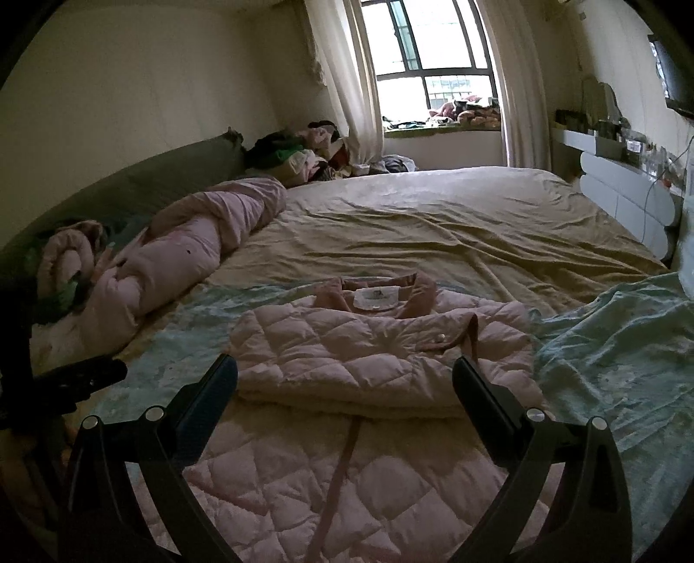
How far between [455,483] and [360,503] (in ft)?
0.332

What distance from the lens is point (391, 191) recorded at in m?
1.215

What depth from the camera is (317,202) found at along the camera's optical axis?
4.266ft

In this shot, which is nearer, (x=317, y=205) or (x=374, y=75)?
(x=317, y=205)

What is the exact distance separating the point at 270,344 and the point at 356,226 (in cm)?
60.5

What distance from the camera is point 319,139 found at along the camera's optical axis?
1.913 m

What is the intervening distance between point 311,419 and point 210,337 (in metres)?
0.388

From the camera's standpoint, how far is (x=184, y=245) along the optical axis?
0.766 meters

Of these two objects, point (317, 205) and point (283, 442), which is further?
point (317, 205)

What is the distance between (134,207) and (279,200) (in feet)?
2.717

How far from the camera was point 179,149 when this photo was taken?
1410mm

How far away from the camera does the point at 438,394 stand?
0.267 m

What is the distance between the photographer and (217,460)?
0.881ft

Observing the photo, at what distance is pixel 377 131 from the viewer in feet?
7.101

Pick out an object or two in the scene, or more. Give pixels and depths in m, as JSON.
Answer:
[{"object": "creased beige sheet", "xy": [434, 226], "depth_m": 0.758}, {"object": "long rolled pink duvet", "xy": [186, 247], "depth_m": 0.771}]

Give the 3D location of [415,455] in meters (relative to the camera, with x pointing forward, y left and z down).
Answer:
(0.245, -0.078, 0.191)

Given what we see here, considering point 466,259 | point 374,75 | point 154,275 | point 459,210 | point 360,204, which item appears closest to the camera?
point 466,259

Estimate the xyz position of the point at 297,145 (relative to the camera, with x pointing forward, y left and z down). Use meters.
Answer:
(1.847, 0.376, -1.085)
